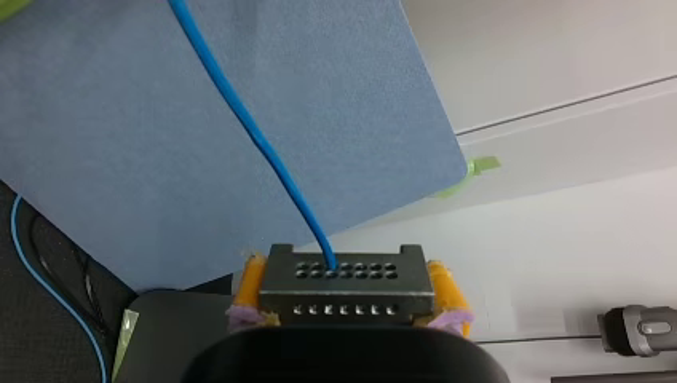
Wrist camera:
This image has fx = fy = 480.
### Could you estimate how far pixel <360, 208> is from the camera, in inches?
approximately 30.7 inches

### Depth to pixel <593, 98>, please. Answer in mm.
approximately 653 millimetres

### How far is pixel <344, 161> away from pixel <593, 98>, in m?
approximately 0.353 metres

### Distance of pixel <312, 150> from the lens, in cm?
approximately 71.4 centimetres

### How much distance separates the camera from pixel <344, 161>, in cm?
approximately 72.6 centimetres

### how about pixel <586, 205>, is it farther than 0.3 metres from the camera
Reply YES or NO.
YES

